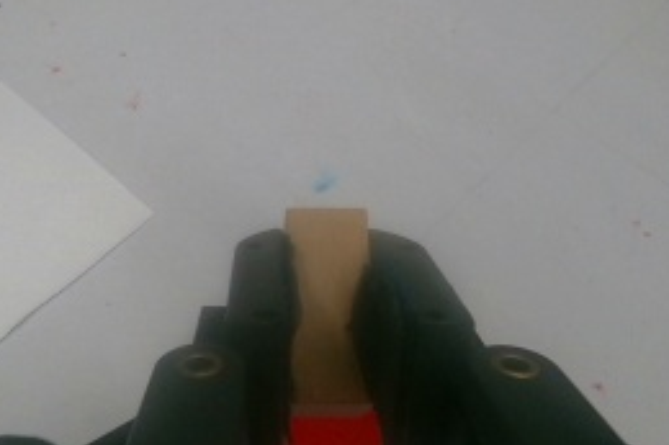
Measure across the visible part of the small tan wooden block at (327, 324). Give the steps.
Real span: about 3.7 cm
Edge pixels: (326, 209), (329, 412)
Apparent span = sqrt((329 - 326)^2 + (412 - 209)^2) = 203 px
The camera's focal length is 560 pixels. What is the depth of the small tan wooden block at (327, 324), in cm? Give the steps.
Distance from the camera = focal length * real span / apparent span = 560 * 3.7 / 203 = 10.2 cm
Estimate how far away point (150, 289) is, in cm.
20.9
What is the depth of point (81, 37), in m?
0.275
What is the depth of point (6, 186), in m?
0.228
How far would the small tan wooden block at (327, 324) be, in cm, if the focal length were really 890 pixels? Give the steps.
Distance from the camera = focal length * real span / apparent span = 890 * 3.7 / 203 = 16.2 cm
